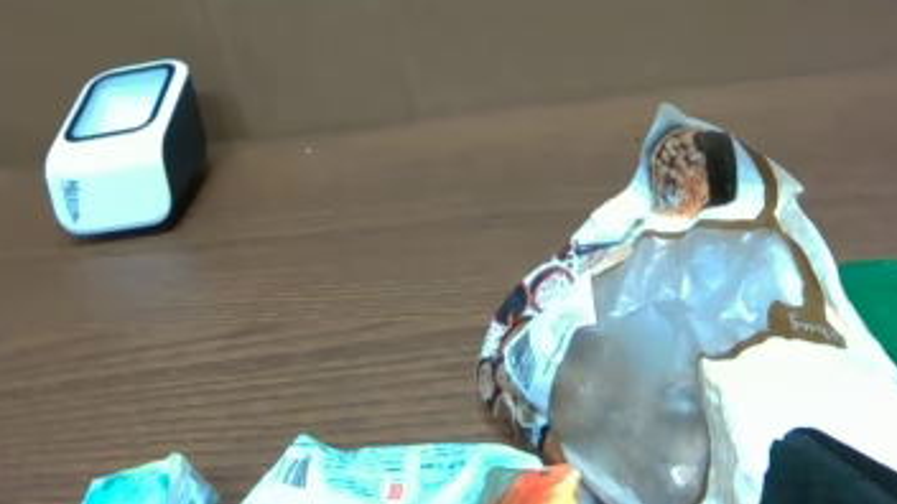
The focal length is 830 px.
Report the depth value at the black barcode at <296, 464>. In cm, please. Answer: Around 31.7 centimeters.
quick check: the black barcode at <296, 464> left or right of the tool tip Answer: Left.
